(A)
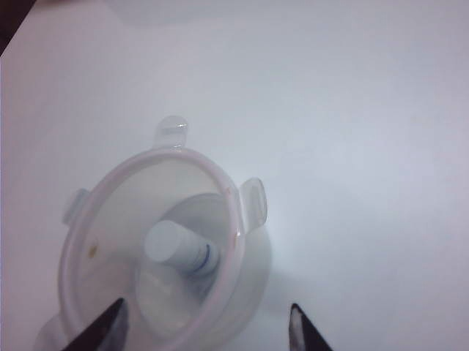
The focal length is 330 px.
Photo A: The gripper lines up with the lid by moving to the left.
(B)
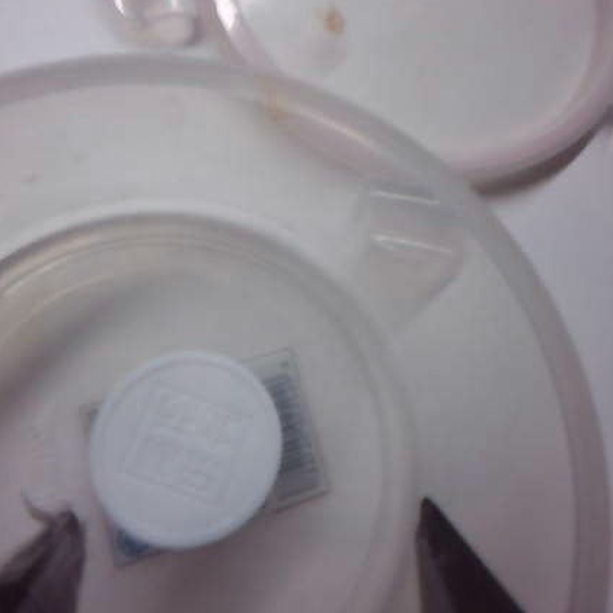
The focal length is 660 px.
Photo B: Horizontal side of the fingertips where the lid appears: right
